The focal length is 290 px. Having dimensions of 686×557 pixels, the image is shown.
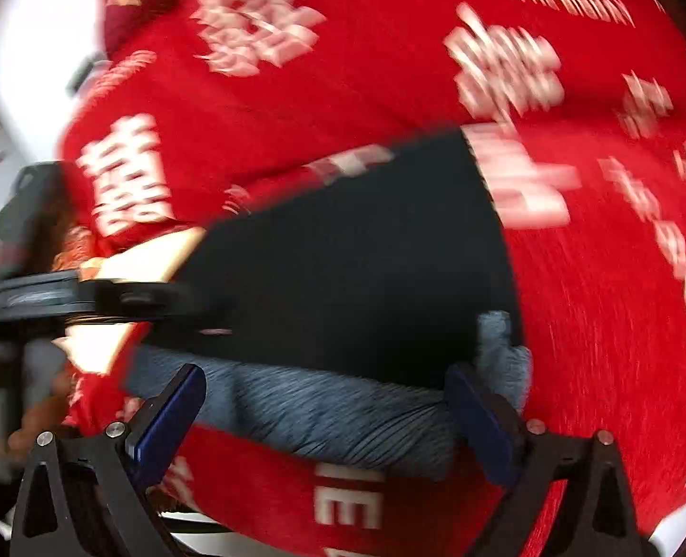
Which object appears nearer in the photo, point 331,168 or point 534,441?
point 534,441

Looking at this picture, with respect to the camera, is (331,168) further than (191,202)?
No

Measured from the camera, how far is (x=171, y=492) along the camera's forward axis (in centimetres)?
18.8

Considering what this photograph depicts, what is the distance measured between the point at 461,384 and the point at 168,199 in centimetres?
68.4

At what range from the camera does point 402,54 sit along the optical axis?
1.126 ft

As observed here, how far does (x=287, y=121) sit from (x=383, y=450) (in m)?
0.489

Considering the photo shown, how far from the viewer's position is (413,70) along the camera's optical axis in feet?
1.160

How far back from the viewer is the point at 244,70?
0.413m

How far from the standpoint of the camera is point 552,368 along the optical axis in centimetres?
12.5

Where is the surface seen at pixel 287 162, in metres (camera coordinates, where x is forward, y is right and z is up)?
(0.494, -0.098, 0.210)

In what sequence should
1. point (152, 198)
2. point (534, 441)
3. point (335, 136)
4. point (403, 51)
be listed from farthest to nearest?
point (152, 198) > point (335, 136) > point (403, 51) > point (534, 441)

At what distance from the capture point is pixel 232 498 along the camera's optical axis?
6.39 inches

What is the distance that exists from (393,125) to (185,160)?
1.408ft

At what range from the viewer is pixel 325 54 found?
371 mm

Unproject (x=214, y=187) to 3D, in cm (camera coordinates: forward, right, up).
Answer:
(55.0, -26.7, 19.4)

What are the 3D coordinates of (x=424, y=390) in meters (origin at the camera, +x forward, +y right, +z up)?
(0.118, 0.036, -0.049)

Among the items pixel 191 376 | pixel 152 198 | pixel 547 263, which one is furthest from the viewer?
pixel 152 198

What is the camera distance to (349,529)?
4.99 inches

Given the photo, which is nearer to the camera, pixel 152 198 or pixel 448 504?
pixel 448 504

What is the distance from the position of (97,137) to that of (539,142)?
3.254ft

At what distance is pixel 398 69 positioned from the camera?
358 millimetres

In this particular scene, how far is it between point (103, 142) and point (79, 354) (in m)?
0.567

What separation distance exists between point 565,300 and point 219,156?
588 mm
